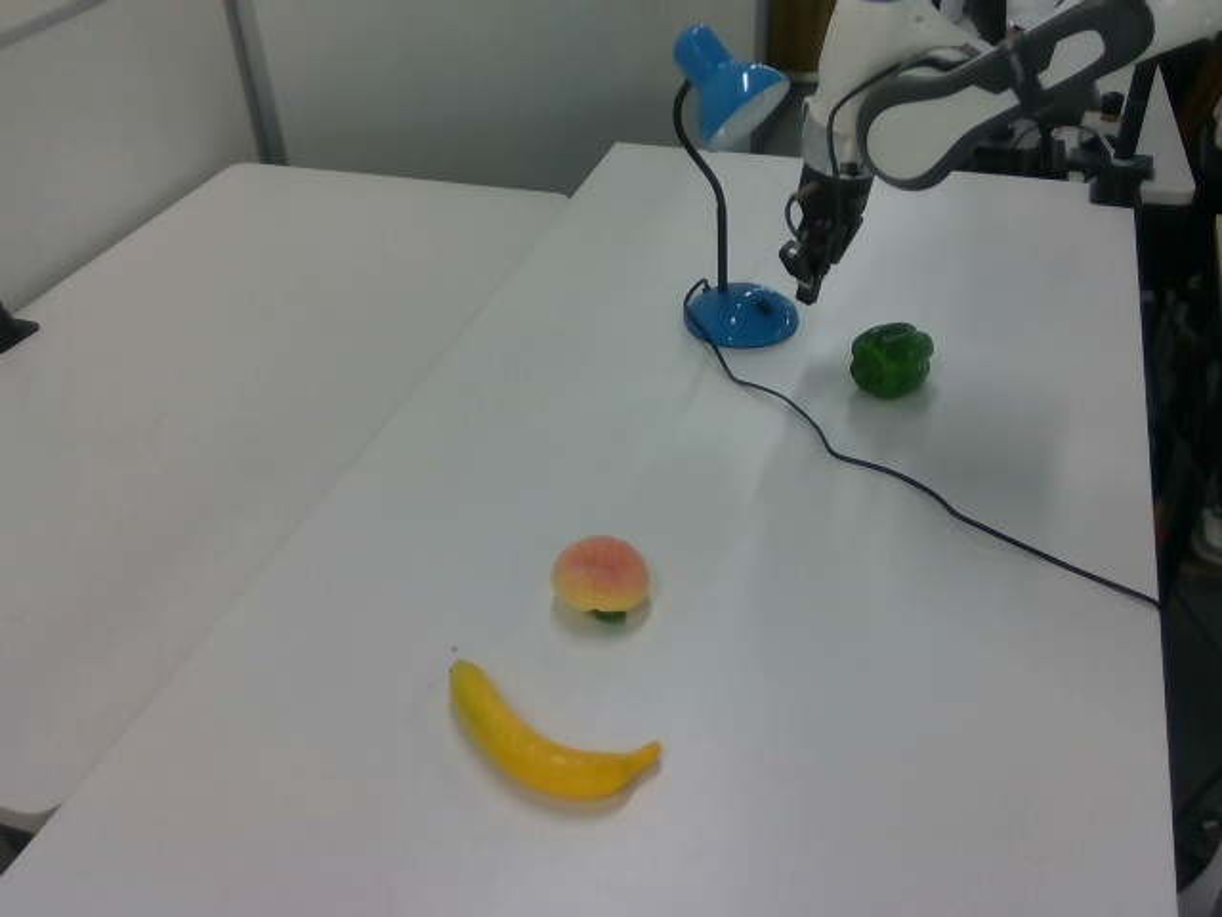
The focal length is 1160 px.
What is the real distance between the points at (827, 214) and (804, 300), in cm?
13.0
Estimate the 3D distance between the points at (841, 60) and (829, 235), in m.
0.199
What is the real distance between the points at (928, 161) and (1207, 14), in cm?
23.3
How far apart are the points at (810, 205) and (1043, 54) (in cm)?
31.4
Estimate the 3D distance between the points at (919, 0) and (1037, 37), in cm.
16.1
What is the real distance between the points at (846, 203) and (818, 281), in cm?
12.2
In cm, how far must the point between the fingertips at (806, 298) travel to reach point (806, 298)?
1.6
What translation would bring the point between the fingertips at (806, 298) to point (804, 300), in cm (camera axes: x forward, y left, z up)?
-1.6, 0.5, -0.4
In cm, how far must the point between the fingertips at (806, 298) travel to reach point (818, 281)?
3.3
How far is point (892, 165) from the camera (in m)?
1.032
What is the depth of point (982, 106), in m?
0.976
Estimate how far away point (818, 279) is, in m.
1.297
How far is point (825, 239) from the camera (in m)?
1.243
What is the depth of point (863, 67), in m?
1.087
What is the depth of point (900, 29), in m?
1.064
